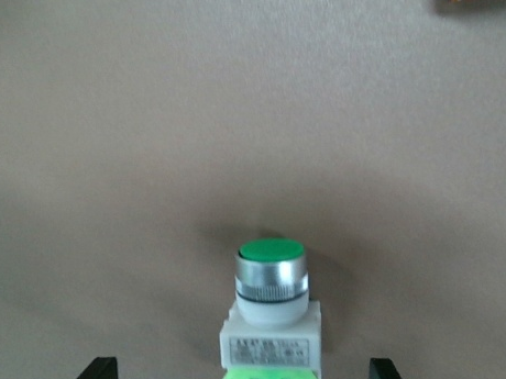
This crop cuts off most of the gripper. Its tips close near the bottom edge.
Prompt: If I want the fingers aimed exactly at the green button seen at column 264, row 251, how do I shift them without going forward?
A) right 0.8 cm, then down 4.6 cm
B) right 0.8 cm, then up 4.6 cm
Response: B) right 0.8 cm, then up 4.6 cm

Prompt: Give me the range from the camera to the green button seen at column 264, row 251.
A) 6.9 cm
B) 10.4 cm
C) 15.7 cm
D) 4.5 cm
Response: C) 15.7 cm

